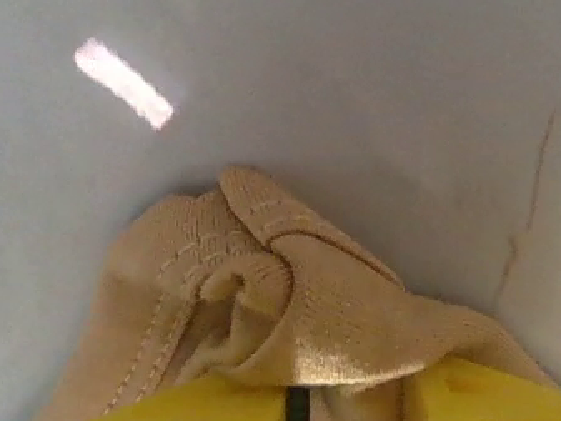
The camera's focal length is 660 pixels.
> Which is the more faraway one, point (30, 305) or point (318, 55)?
Point (30, 305).
> Compared with point (215, 260), is point (60, 313) farther from the camera? Return a boolean.
True
> Quick one: depth of point (393, 270)? Round it.
~8 cm.
> Any idea how far point (215, 260) is from point (30, 305)? Round it.
~4 cm.
> How far away from the viewer does point (483, 403) sit? Round it.
~7 cm.
> Quick sanity check: point (137, 79) more than 4.7 cm out from the camera? Return a boolean.
True
> Could you tell me how far apart point (60, 313) and point (393, 270) really are? Round it.
~5 cm.
